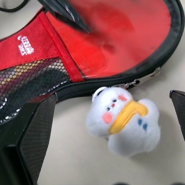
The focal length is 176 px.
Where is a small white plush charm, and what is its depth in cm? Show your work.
Pixel: (126, 120)
Edges: (88, 112), (160, 133)
Span in the image = √((160 - 88)² + (133 - 112)²) = 75 px
Actual span ≈ 6.1 cm
Depth = focal length · actual span / span in the image = 176 · 6.1 / 75 = 14.3 cm
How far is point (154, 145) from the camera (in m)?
0.142
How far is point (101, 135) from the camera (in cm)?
14.4
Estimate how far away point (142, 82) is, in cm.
18.6
